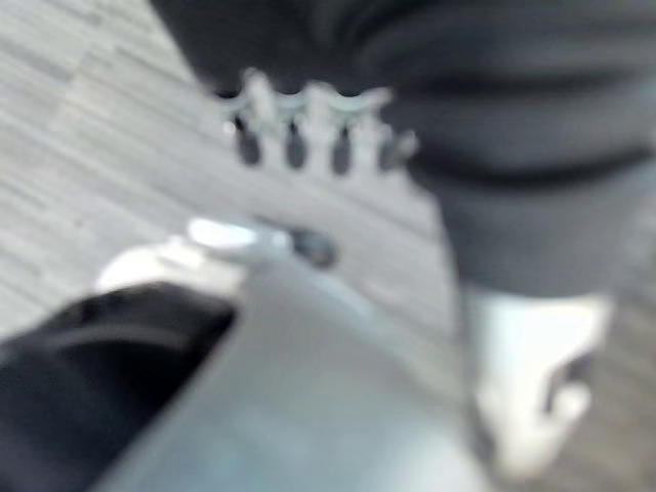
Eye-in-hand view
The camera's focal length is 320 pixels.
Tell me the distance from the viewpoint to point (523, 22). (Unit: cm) 6.2 cm
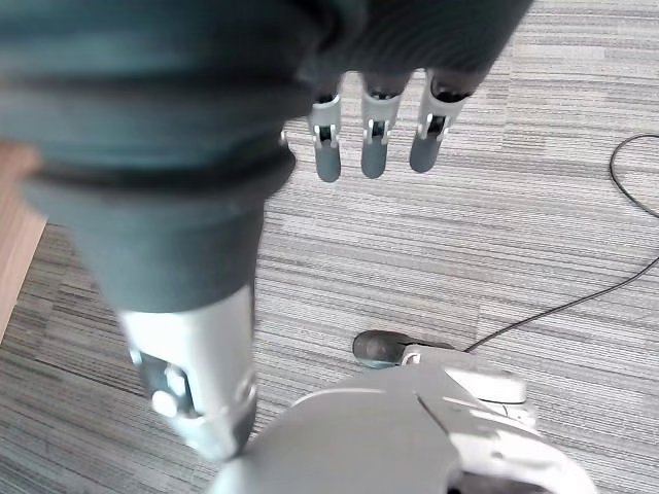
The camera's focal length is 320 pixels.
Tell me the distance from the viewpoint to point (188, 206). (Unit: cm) 4.8 cm
